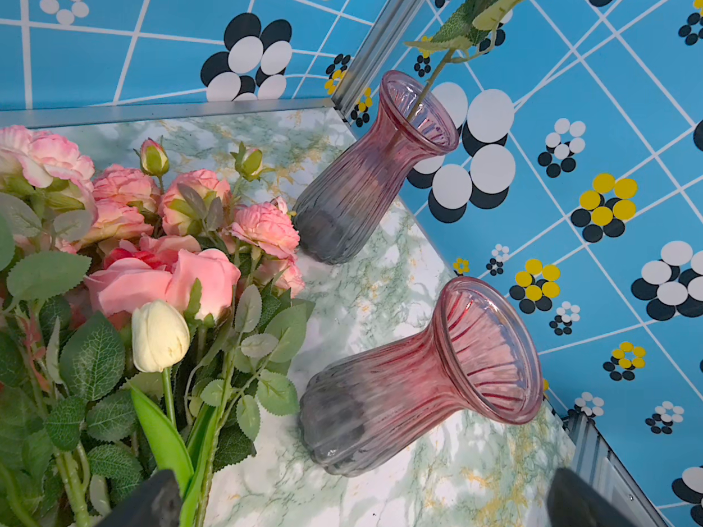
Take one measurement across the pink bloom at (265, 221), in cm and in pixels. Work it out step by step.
True span ≈ 6.0 cm
Opposite edges: (240, 208), (298, 238)
Apparent span = √((298 − 240)² + (238 − 208)²) = 65 px
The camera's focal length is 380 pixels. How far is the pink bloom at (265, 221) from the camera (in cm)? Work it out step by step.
Depth = focal length × true span ÷ apparent span = 380 × 6.0 ÷ 65 = 35.1 cm
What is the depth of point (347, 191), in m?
0.435
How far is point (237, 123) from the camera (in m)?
0.547
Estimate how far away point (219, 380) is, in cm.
30.0
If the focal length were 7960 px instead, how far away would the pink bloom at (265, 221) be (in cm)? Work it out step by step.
Depth = focal length × true span ÷ apparent span = 7960 × 6.0 ÷ 65 = 734.8 cm
